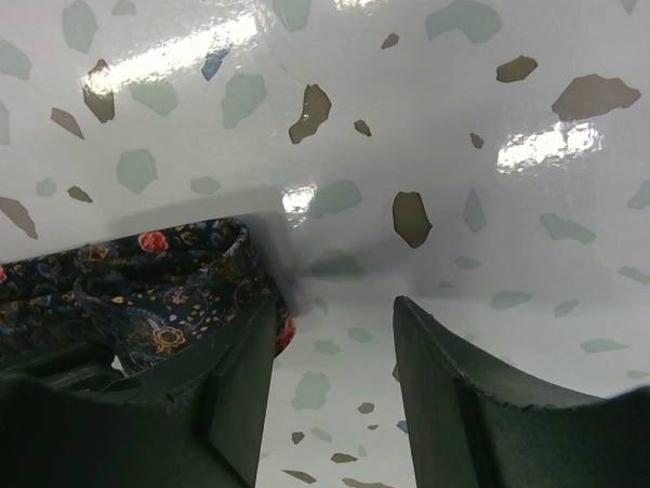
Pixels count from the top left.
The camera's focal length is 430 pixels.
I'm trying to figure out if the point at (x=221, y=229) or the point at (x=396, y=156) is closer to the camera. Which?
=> the point at (x=396, y=156)
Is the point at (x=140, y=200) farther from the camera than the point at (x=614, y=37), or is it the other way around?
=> the point at (x=140, y=200)
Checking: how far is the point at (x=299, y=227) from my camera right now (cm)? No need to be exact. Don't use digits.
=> fifteen centimetres
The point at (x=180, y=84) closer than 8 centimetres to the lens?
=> no
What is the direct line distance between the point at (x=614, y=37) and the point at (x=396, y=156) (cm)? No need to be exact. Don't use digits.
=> six centimetres
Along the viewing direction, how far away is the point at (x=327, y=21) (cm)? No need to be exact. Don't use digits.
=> twelve centimetres
